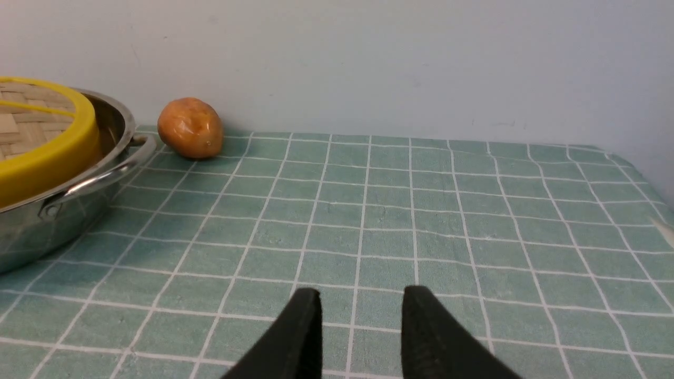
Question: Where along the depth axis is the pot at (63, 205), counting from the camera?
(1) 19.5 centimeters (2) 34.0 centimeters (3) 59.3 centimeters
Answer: (2) 34.0 centimeters

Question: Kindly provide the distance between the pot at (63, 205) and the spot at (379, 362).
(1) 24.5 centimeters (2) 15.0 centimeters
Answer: (1) 24.5 centimeters

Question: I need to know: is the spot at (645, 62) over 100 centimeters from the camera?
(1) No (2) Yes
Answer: (1) No

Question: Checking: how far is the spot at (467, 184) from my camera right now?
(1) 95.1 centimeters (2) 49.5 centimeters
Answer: (2) 49.5 centimeters

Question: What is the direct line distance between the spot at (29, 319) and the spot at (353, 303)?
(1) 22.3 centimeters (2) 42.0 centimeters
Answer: (1) 22.3 centimeters

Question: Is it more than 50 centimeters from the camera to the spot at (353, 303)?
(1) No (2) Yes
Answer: (1) No

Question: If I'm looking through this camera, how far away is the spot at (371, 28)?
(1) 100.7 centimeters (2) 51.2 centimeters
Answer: (2) 51.2 centimeters

